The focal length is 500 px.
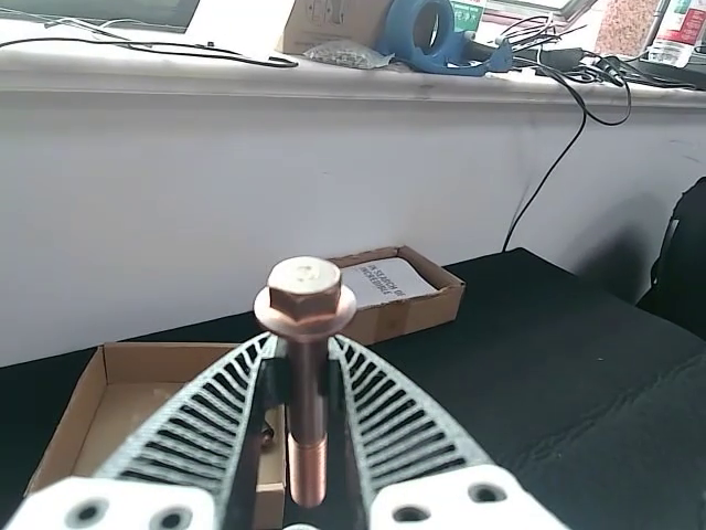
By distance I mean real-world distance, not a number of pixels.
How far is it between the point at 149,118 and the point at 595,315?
67.2 cm

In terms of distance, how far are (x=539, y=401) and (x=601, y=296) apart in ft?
1.19

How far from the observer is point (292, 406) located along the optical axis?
132 mm

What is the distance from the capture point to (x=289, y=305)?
0.373 ft

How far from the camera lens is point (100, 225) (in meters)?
0.54

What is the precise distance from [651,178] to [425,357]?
85.7 cm

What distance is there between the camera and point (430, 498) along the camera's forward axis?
75mm

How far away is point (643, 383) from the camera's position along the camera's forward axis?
23.23 inches

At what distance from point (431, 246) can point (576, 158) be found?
37.5cm

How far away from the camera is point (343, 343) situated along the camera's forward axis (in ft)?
0.41

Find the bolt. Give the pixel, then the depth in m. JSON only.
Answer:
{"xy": [306, 419], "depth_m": 0.133}

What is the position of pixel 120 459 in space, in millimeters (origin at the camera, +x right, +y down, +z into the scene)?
(-40, 34, 85)

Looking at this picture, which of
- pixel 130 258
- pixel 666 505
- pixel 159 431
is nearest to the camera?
pixel 159 431

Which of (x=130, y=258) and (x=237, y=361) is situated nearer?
(x=237, y=361)

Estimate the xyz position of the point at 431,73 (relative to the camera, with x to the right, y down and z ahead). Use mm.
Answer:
(105, -247, 661)

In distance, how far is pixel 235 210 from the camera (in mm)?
626

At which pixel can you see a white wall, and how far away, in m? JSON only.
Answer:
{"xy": [330, 188], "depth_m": 0.692}

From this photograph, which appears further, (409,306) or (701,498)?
(409,306)

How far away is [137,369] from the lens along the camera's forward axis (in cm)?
53.4
